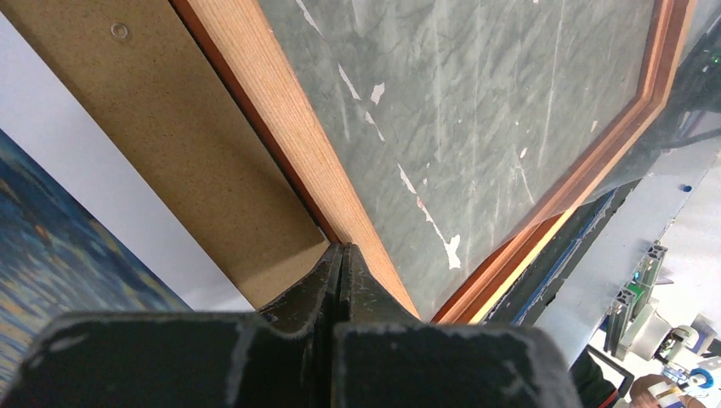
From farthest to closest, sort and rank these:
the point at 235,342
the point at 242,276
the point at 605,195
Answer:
the point at 605,195
the point at 242,276
the point at 235,342

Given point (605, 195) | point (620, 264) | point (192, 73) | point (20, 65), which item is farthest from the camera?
point (620, 264)

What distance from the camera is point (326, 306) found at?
3.34 inches

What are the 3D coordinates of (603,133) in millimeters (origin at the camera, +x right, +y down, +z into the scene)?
(216, -65, 322)

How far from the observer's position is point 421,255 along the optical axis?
0.221m

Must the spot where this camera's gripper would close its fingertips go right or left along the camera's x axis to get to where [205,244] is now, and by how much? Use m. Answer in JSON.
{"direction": "left", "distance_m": 0.046}

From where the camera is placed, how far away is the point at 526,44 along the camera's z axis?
201 millimetres

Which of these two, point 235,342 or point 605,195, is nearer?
point 235,342

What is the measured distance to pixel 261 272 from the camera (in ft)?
0.470

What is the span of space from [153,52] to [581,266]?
50.1 centimetres

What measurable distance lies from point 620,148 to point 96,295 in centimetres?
38.0

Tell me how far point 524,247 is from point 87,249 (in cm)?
28.1

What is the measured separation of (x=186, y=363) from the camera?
0.031 m

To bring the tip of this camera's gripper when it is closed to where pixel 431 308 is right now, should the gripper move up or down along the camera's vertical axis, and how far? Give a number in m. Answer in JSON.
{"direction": "down", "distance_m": 0.054}

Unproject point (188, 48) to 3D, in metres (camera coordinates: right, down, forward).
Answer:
(-0.045, -0.042, 0.096)

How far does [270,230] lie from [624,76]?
324mm

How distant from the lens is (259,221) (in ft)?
0.437

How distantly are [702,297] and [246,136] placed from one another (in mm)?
2271

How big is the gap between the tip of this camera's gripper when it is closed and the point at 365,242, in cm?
1.2

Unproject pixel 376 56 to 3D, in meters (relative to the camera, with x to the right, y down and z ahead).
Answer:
(0.007, -0.058, 0.143)

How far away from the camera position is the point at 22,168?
0.087 m

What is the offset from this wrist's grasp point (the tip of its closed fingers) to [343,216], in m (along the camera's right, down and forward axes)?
(0.000, -0.014, -0.007)

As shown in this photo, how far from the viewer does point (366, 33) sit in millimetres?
136

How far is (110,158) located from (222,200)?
0.034m

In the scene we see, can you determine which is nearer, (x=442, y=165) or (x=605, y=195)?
(x=442, y=165)

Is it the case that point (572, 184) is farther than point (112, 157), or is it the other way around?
point (572, 184)

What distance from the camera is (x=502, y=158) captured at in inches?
9.19
